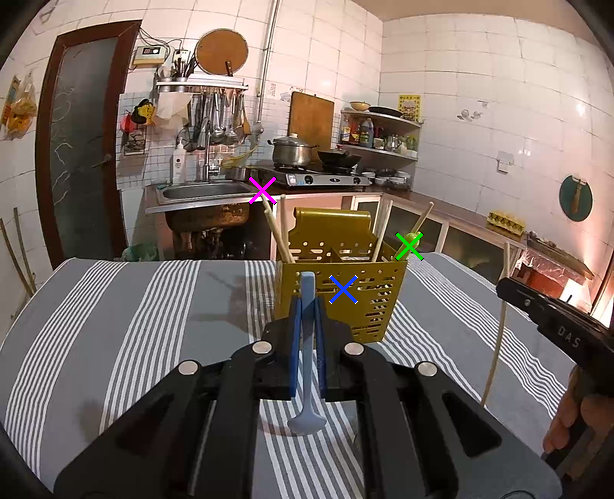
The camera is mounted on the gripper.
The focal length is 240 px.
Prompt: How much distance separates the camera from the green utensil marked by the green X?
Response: approx. 25.4 centimetres

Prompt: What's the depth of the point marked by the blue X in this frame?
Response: approx. 26.2 centimetres

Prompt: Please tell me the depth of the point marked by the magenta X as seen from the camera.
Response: approx. 122.6 centimetres

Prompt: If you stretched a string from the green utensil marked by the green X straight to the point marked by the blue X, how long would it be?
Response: approx. 9.0 centimetres

